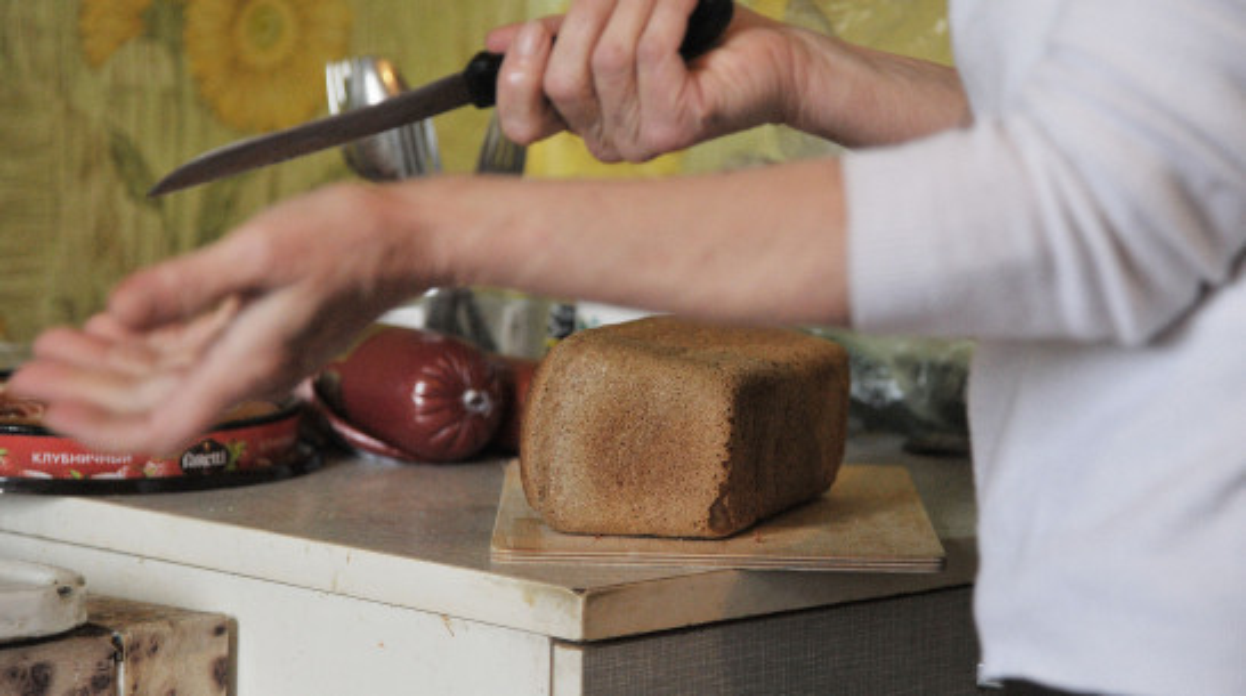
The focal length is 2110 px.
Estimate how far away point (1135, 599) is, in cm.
62.7
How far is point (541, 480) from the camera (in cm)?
104.0
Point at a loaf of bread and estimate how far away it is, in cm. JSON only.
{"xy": [681, 427], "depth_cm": 103.0}
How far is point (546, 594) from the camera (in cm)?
94.2
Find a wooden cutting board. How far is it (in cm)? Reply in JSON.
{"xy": [779, 541], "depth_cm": 104.4}
